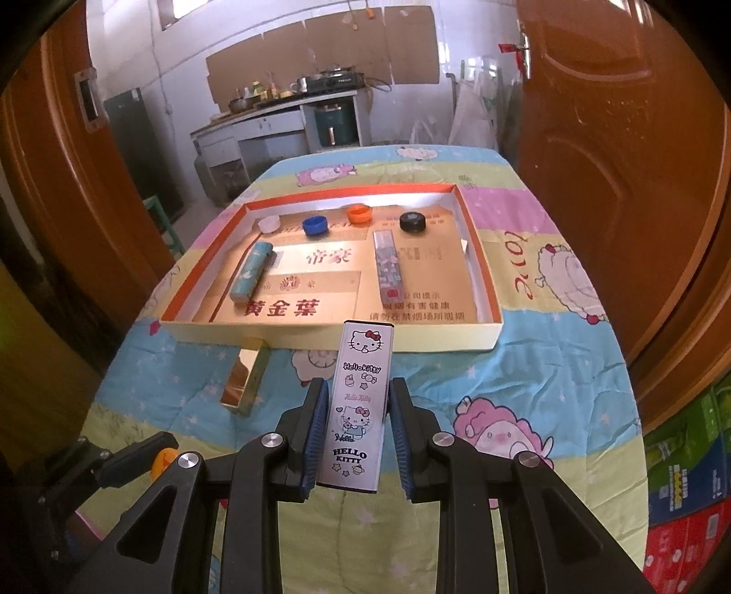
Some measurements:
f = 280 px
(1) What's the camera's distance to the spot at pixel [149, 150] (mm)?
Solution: 1738 mm.
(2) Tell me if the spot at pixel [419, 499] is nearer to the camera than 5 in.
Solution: Yes.
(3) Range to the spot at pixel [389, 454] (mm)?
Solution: 159 mm.
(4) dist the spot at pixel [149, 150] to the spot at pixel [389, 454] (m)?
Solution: 3.000 m.
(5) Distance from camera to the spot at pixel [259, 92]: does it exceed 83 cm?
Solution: Yes.
